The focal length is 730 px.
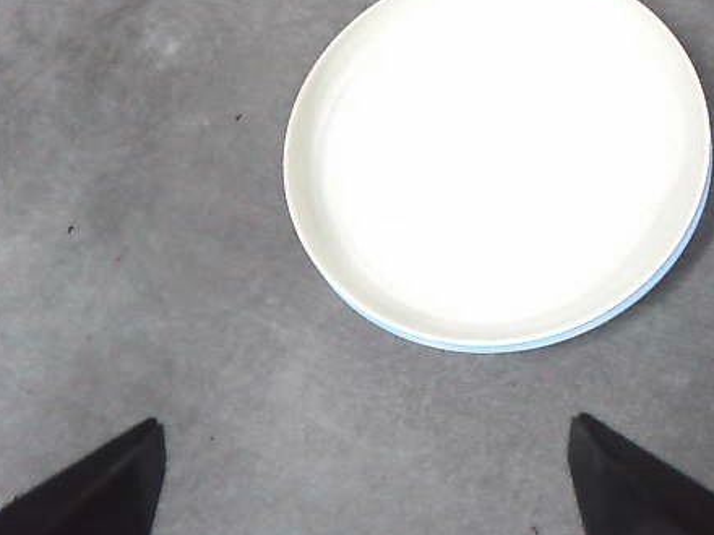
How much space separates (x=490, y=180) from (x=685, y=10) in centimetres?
13.8

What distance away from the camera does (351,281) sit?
36.3 centimetres

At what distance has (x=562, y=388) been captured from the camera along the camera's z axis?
0.330 m

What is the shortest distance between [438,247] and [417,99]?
88 mm

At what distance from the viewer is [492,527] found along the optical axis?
0.316 meters

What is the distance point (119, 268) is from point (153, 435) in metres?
0.322

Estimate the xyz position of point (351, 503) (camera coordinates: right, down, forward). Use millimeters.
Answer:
(-3, 108, 337)

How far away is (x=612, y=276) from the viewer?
33.4 centimetres

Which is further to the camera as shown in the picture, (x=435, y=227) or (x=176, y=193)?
(x=176, y=193)

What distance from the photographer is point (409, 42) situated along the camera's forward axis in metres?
0.410

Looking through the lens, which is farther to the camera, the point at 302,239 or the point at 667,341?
the point at 302,239

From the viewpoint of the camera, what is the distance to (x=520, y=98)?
0.391m

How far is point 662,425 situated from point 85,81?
402 mm

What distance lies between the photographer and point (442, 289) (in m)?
0.360

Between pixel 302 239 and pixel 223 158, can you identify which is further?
pixel 223 158

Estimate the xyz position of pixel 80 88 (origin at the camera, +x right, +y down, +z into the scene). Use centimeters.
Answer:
(-18.1, -11.8, 48.4)

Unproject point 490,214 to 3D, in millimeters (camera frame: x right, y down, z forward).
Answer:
(68, -27, 371)

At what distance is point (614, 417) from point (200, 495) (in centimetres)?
19.7

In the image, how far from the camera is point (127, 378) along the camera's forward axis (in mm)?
394

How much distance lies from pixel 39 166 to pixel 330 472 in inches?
10.89

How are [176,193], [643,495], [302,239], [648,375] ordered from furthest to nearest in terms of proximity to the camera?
[176,193]
[302,239]
[648,375]
[643,495]

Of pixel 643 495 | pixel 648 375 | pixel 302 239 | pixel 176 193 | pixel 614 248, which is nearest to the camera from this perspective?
pixel 643 495

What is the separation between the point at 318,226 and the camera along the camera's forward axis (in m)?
0.379
